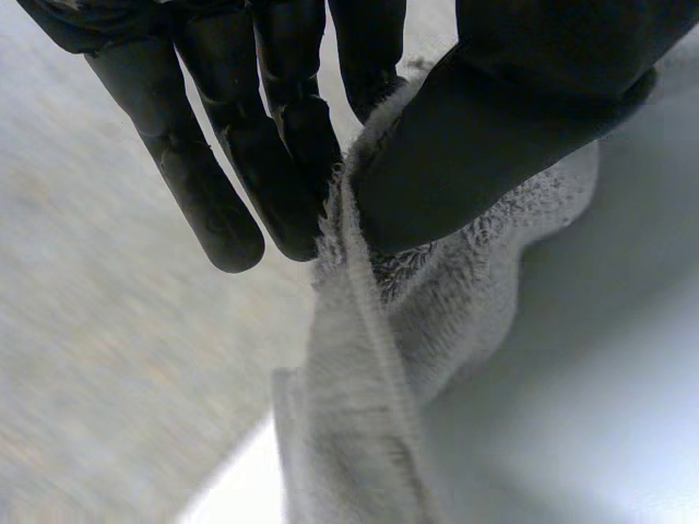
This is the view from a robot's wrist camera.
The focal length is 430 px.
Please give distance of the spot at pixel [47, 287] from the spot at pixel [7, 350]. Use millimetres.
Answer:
81 mm
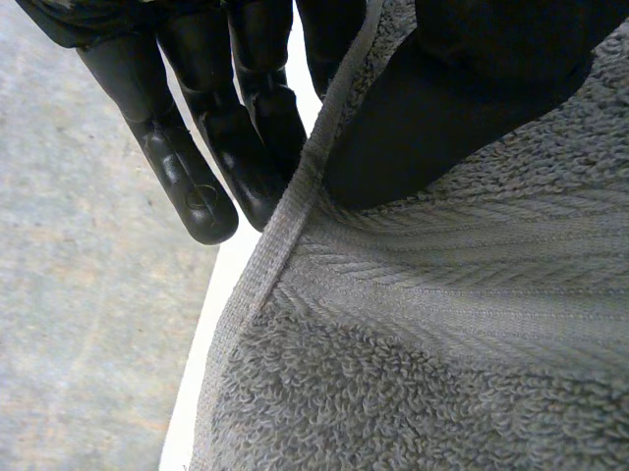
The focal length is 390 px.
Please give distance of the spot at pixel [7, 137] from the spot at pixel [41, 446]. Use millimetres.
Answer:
345 mm
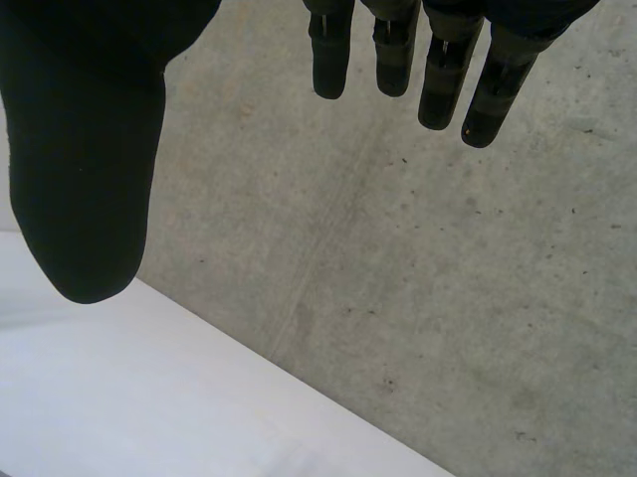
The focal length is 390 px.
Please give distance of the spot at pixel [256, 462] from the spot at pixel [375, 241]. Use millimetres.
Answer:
376 mm
